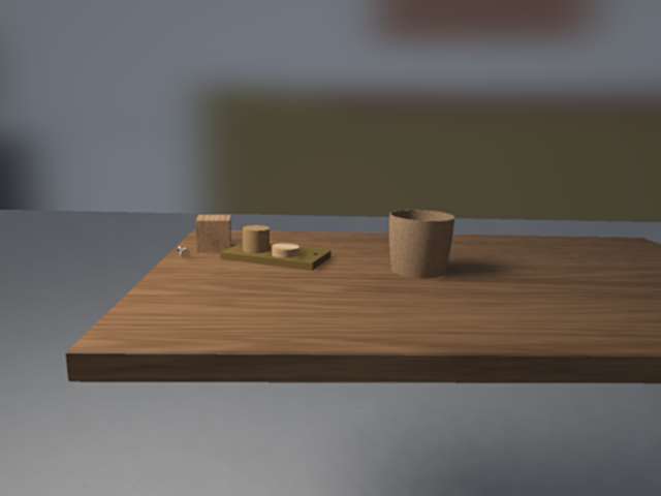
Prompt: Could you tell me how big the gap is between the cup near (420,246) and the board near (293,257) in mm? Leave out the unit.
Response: 94

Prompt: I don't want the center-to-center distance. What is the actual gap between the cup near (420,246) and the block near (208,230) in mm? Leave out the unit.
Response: 241

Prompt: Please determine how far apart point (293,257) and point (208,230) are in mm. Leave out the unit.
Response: 147

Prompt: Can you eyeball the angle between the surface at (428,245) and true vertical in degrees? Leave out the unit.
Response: 4

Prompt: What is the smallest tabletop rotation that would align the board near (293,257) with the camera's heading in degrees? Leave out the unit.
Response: 71

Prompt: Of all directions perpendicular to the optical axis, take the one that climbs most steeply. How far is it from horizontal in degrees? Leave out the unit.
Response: 76

